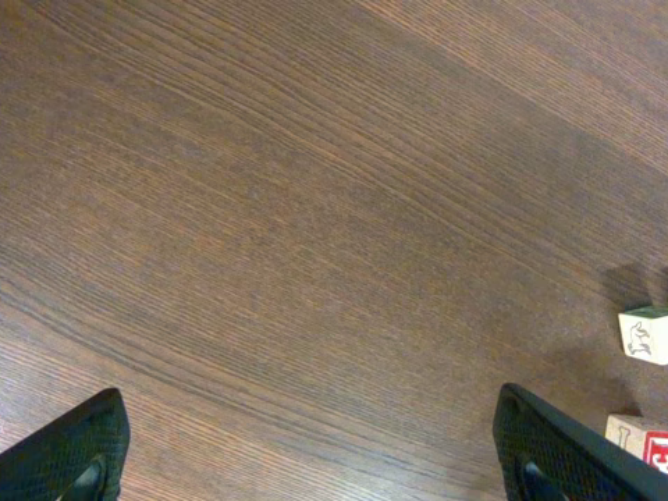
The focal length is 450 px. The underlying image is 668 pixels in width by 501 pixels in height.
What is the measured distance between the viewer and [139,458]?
268mm

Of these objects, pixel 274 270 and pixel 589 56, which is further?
pixel 589 56

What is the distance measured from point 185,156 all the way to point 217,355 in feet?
0.408

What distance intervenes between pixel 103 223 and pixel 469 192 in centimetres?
23.4

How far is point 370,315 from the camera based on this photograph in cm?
29.4

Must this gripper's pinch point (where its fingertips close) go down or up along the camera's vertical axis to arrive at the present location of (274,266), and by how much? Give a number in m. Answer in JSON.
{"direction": "up", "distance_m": 0.024}

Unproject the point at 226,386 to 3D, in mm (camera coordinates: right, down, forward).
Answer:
(-67, 84, 277)

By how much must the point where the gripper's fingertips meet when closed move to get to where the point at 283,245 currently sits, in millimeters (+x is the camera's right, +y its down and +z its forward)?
(-27, -37, 189)

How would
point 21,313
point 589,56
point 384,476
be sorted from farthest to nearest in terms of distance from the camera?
point 589,56
point 384,476
point 21,313

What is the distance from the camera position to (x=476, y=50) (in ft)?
1.007

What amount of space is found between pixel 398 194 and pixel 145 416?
0.692 feet

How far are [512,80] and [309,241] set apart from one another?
17.8 centimetres

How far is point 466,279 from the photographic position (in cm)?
30.5

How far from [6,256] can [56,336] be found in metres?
0.055

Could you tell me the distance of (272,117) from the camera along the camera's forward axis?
0.929 ft

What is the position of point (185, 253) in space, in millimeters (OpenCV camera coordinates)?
(-91, 2, 274)

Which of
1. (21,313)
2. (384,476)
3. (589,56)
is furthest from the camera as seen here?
(589,56)

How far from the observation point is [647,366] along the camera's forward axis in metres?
0.329

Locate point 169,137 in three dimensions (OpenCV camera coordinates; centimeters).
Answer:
(-10.1, -7.0, 27.2)

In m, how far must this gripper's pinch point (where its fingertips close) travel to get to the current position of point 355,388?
0.205

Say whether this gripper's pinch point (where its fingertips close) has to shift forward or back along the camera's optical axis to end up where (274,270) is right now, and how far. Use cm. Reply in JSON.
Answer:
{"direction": "forward", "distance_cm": 18.8}

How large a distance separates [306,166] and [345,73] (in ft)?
0.217

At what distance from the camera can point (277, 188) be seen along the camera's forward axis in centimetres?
28.4

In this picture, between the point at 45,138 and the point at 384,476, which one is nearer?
the point at 45,138

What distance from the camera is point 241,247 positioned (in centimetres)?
27.9

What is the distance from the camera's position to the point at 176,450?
272 mm
